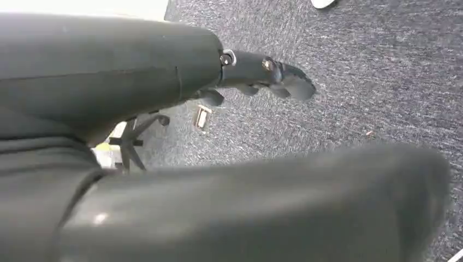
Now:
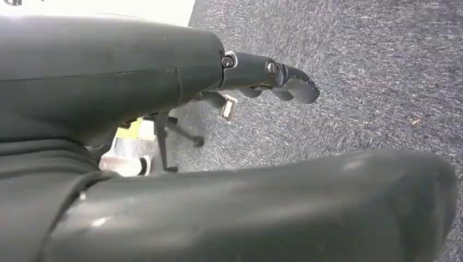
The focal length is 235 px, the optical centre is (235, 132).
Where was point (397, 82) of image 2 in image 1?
[353, 97]
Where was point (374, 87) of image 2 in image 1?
[334, 101]
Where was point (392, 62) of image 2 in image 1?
[348, 79]
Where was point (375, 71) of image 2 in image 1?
[335, 86]
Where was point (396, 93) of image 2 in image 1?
[352, 106]
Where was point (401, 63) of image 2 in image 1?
[355, 80]
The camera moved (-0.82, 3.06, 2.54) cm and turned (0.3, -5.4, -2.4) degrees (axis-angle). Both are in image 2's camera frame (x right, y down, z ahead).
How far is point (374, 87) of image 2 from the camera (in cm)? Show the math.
Same point in image 1: (334, 101)
Lens distortion: small
With the camera's turn undone = (334, 101) rotated by (-0.3, 5.4, 2.4) degrees = (362, 106)
Parallax in y = 106 - 87 = 19 px
Pixels from centre = 106 - 132 = -26 px
Depth = (focal length * move down - pixels from centre * move ahead) / parallax = (235 * 3.06 - (-26) * 2.54) / 19 = (719.1 - (-66.04)) / 19 = 785.14 / 19 = 41.3 cm
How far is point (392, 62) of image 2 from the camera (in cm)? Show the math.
Same point in image 1: (348, 79)
Lens distortion: small
With the camera's turn undone = (348, 79) rotated by (-0.3, 5.4, 2.4) degrees = (379, 83)
Parallax in y = 83 - 62 = 21 px
Pixels from centre = 83 - 132 = -49 px
Depth = (focal length * move down - pixels from centre * move ahead) / parallax = (235 * 3.06 - (-49) * 2.54) / 21 = (719.1 - (-124.46)) / 21 = 843.56 / 21 = 40.2 cm
